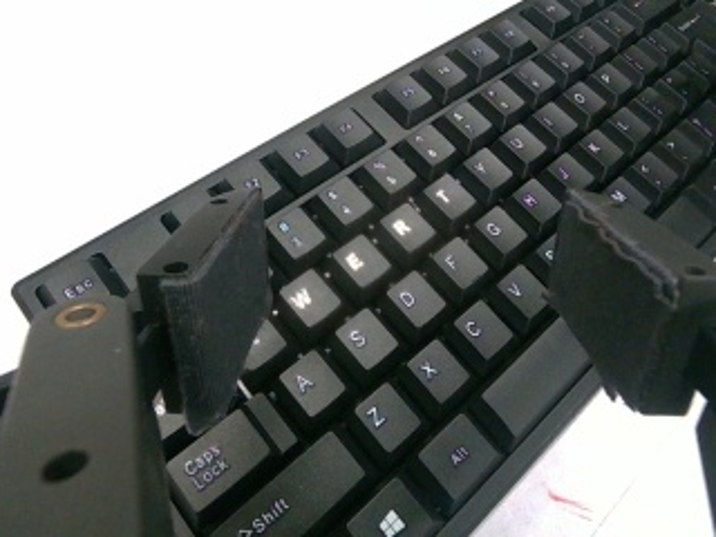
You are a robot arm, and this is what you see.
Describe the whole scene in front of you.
A computer keyboard with dark keys and light lettering runs diagonally across the view. My two dark gripper jaws reach in from the left and right sides, above the keys. The surface around the keyboard is bright white, with a few reddish marks near the bottom.
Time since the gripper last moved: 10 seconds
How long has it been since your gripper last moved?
My gripper last moved 10 seconds ago.
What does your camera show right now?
A black computer keyboard lies on a white surface, with the two dark jaws of my gripper in front of it.
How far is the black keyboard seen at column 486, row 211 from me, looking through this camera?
approximately 16.1 cm
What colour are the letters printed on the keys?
Mostly white
